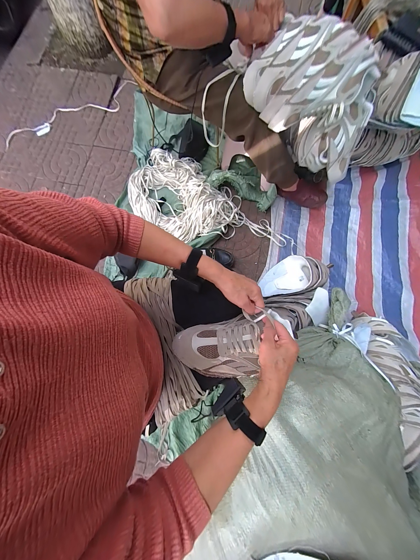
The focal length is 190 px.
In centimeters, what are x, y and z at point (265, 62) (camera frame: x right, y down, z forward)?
(13.6, -53.8, 45.8)

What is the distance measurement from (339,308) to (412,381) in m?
0.313

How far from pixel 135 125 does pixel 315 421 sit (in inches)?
55.67

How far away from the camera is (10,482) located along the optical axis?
0.405 feet

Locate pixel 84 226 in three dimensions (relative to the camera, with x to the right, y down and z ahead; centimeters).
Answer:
(-17.2, -7.4, 25.3)

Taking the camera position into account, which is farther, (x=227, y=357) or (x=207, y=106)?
(x=207, y=106)

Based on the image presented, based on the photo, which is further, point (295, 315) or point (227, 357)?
point (295, 315)

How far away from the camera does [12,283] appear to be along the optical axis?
0.163m

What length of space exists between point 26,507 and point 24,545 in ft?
0.083

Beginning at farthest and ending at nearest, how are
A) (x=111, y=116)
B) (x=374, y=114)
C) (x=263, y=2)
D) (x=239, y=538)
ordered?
(x=111, y=116), (x=374, y=114), (x=263, y=2), (x=239, y=538)

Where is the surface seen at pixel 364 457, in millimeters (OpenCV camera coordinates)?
(336, 384, 402)

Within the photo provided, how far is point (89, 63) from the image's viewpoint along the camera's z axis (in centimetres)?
104.0

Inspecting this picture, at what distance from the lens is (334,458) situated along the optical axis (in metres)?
0.395

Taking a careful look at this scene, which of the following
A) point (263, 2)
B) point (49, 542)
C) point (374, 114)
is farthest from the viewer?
point (374, 114)

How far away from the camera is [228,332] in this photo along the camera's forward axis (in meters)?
0.411

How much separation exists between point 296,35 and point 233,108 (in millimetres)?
199

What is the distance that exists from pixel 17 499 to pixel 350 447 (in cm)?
56.0

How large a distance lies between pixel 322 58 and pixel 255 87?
0.491 feet

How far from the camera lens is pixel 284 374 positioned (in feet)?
0.998

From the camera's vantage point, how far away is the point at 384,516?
1.183ft

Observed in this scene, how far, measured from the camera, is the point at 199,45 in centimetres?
42.9

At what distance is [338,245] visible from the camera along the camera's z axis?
836 mm

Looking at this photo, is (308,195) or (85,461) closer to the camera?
(85,461)
